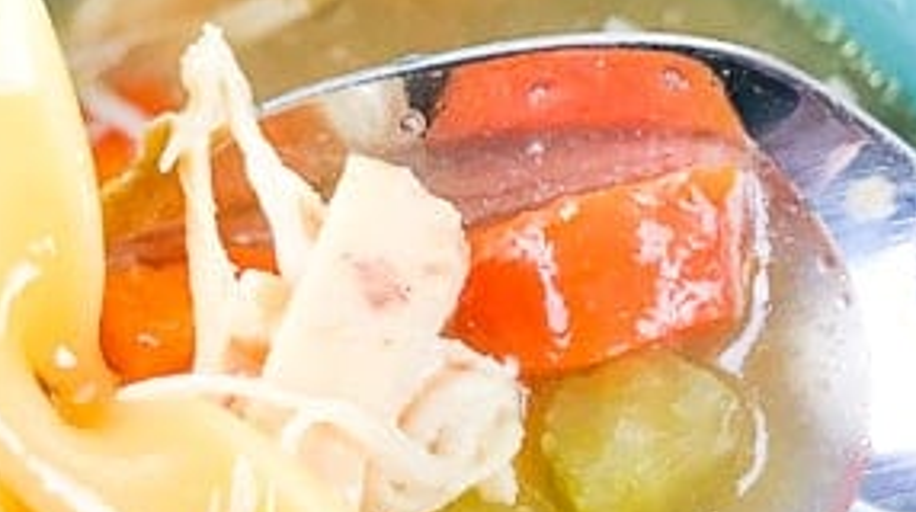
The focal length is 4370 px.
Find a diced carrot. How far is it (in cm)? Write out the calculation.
Position in the image: (610, 270)
Edges: (453, 321), (754, 225)
Size in pixels = √((754 - 453)² + (321 - 225)²) = 316 px
True size ≈ 2.2 cm
Depth = focal length · true size / size in pixels = 4370 · 2.2 / 316 = 30.4 cm
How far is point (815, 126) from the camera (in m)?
0.30
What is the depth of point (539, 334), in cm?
30.0
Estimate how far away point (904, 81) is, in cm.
31.6
